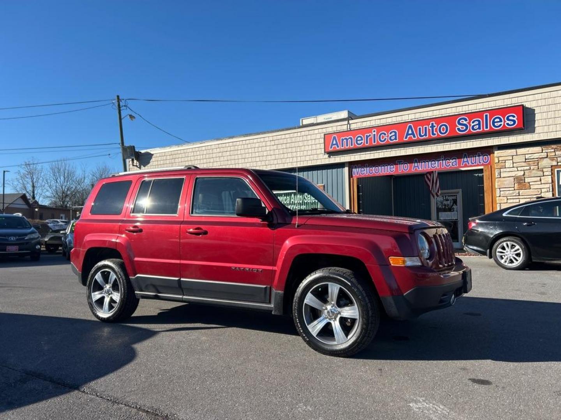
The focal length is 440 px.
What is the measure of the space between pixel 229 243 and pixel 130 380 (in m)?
1.60

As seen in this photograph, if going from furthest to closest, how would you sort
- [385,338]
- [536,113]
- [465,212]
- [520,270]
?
1. [465,212]
2. [536,113]
3. [520,270]
4. [385,338]

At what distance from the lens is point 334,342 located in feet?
13.4

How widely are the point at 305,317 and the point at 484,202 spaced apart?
1235 centimetres

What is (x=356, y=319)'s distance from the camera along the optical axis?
13.1 ft

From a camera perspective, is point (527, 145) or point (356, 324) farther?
point (527, 145)

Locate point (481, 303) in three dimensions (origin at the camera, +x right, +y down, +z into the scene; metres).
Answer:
(2.83, 1.32, 6.23)

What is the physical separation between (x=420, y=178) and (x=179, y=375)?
47.4 feet

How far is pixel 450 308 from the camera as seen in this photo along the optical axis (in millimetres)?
5930

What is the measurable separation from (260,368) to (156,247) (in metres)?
2.02

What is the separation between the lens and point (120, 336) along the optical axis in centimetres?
487

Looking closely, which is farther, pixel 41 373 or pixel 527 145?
pixel 527 145

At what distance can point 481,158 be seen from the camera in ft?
43.2

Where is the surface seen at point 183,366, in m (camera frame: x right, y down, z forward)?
(-0.85, 1.38, 3.89)

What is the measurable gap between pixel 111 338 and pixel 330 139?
12.0m

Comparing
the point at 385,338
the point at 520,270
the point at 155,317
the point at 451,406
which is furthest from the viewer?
the point at 520,270

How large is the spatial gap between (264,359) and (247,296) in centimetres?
69

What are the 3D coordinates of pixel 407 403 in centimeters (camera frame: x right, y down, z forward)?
(89, 136, 310)

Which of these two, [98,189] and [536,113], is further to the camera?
[536,113]

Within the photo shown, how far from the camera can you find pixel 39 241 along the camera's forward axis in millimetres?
14852

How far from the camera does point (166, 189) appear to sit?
5309 mm

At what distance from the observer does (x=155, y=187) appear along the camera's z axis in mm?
5410

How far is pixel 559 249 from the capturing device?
869cm
